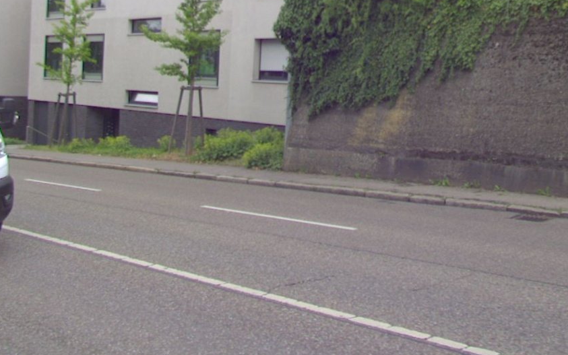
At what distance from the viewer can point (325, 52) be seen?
14.4 m

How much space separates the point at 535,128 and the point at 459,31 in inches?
96.0

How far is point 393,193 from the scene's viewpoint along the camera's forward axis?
470 inches

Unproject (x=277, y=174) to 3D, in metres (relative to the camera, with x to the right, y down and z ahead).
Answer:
(-0.12, -0.09, 15.34)

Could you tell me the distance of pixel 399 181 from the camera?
1329 centimetres

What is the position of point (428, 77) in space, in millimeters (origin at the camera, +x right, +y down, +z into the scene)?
(2865, -1922, 13035)

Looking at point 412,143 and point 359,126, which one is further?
point 359,126

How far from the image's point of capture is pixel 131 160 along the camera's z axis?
20.1 m

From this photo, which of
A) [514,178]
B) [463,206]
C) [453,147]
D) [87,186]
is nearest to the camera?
[463,206]

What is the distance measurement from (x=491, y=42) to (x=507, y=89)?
950 mm

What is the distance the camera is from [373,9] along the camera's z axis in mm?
13636

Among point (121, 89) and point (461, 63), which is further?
point (121, 89)

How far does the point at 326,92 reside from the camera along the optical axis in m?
14.7

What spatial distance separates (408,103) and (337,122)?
73.5 inches

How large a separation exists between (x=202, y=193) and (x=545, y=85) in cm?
646

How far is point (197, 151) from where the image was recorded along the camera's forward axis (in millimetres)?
20379

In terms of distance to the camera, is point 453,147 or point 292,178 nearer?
point 453,147

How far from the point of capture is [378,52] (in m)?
13.7

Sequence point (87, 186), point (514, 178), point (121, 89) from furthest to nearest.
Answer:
point (121, 89) > point (87, 186) > point (514, 178)

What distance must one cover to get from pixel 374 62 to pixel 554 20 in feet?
12.4

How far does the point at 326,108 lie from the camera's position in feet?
48.3

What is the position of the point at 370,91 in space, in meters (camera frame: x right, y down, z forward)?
(1.81, -1.73, 13.80)

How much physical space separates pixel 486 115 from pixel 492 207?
239 cm
